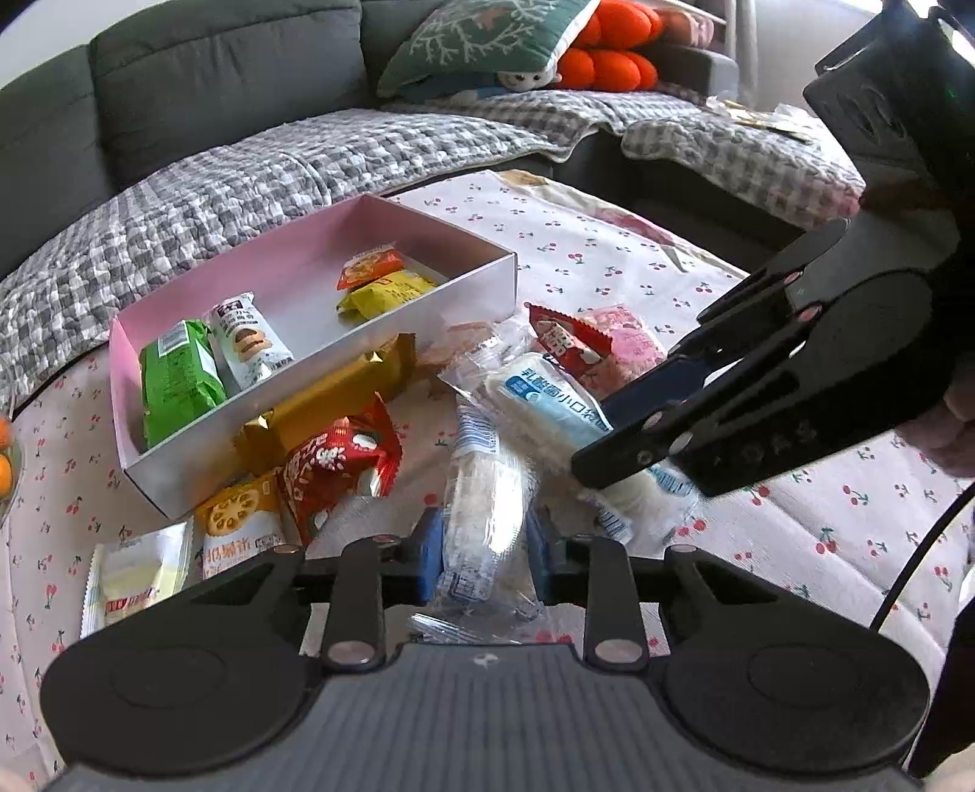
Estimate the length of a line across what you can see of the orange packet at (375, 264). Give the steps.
True size: about 5.0 cm
Edges: (337, 280), (401, 254)
Size in pixels = sqrt((401 - 337)^2 + (280 - 254)^2) = 69 px
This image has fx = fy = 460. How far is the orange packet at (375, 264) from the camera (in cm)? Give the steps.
Depth = focal length * true size / size in pixels = 460 * 5.0 / 69 = 33.3 cm
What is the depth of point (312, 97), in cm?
69.7
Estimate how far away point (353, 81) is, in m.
0.739
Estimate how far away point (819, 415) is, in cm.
8.2
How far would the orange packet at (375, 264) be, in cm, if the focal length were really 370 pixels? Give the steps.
Depth = focal length * true size / size in pixels = 370 * 5.0 / 69 = 26.8 cm
